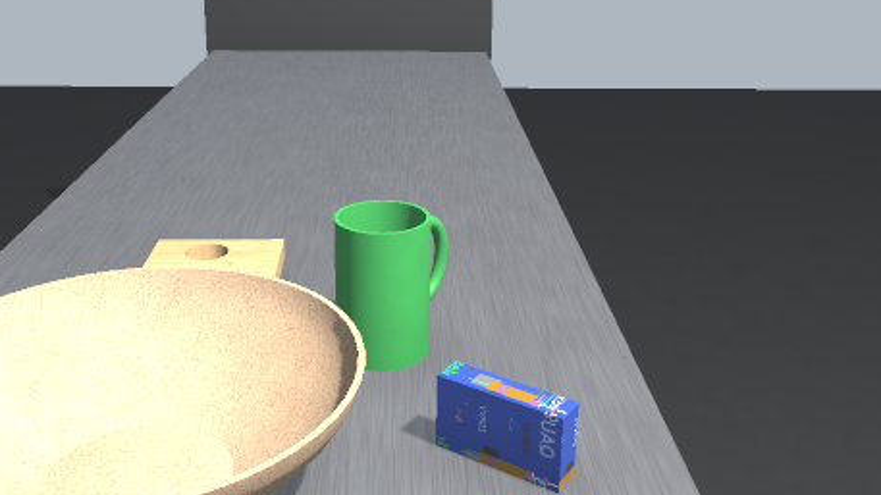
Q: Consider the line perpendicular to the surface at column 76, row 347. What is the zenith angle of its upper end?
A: 44°
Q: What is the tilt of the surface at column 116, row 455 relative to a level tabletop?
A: 0°
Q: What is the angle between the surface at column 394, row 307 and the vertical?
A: 0°
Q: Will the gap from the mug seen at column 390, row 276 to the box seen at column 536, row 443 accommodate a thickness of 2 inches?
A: yes
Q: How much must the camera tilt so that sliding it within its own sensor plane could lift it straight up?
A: 22°
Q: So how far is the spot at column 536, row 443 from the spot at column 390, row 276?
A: 6 inches
